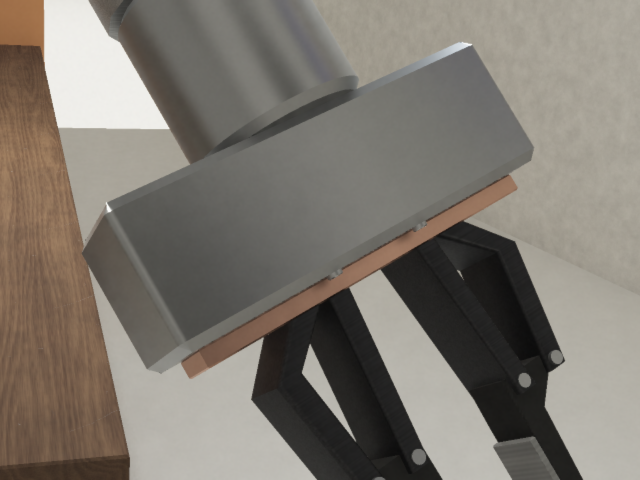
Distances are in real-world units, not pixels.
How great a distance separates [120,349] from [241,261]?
2.753 metres

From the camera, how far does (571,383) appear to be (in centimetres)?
297.8

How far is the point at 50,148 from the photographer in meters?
1.508

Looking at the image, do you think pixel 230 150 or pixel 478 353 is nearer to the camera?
pixel 230 150

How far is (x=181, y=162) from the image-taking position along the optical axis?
16.463 feet

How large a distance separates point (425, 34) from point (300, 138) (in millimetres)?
4548

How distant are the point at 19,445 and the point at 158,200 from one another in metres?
0.517

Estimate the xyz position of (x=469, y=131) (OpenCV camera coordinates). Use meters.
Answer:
(0.048, -0.035, 0.305)

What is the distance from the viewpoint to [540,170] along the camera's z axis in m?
4.133

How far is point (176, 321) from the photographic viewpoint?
0.250m

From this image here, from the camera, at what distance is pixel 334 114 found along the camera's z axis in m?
0.287

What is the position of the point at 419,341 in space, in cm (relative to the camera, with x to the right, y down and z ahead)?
(33.2, 33.9, 317.3)

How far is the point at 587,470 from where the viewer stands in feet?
8.225

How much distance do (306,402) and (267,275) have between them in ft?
0.122

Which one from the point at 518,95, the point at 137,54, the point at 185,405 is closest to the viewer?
the point at 137,54

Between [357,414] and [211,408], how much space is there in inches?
94.88

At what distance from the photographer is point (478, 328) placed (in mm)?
293

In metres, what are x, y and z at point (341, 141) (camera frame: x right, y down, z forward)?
(0.006, -0.030, 0.285)

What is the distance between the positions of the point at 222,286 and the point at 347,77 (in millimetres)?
77

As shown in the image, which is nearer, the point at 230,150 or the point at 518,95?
the point at 230,150

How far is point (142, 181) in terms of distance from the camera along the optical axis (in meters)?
4.631

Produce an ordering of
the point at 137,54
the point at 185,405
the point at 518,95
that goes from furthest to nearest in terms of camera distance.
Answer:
the point at 518,95
the point at 185,405
the point at 137,54

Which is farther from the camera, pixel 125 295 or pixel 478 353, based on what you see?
pixel 478 353
